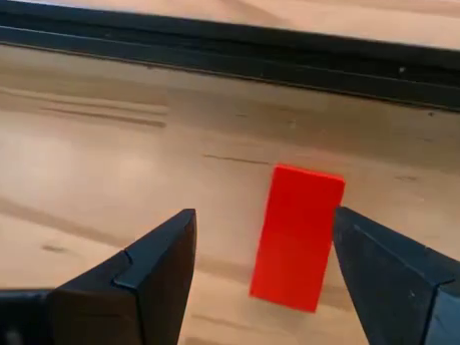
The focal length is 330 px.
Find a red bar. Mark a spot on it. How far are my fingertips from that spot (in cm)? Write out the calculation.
Where the fingertips would meet: at (268, 221), depth ≈ 10.9 cm
Red bar: at (297, 238), depth ≈ 14.1 cm
Ahead = object depth - fingertip depth = 14.1 - 10.9 = 3.2 cm
Right of the fingertips ≈ 1.5 cm
Down from the fingertips ≈ 1.3 cm
Straight-line distance = √(ahead² + right² + down²) = √(3.2² + 1.5² + 1.3²) = 3.8 cm
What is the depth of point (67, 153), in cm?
17.9
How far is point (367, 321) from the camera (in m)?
0.084
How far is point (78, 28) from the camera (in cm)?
16.6
